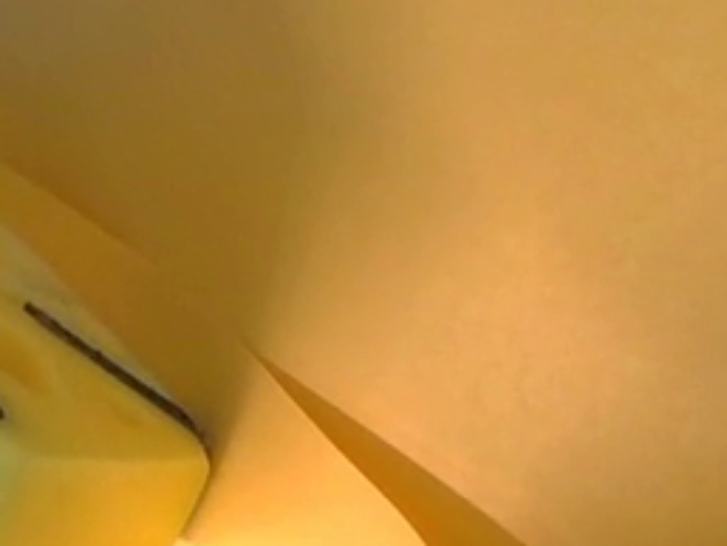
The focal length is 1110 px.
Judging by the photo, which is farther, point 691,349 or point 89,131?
point 89,131

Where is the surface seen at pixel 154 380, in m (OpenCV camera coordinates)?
(-0.019, 0.010, 0.104)

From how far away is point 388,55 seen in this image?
9.3 centimetres

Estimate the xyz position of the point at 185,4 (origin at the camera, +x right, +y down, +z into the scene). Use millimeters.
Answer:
(-16, -24, 102)

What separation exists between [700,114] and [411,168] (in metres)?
0.024

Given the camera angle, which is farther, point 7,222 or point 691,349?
point 7,222

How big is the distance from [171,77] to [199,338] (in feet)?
0.079

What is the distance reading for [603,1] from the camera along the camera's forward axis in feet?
0.273

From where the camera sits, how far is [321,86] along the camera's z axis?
0.314ft

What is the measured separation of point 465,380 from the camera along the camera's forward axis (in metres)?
0.091

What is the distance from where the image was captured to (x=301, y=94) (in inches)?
3.81

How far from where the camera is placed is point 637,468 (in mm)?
85

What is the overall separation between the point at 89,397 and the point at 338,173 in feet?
0.091

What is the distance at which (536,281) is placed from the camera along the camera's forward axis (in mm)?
88

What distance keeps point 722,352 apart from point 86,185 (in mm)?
62

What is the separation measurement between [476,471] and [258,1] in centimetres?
4.5

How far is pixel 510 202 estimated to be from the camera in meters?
0.088

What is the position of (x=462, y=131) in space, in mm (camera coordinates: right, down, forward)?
(8, -11, 90)

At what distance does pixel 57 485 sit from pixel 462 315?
0.035 metres

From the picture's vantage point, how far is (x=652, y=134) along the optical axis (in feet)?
0.270
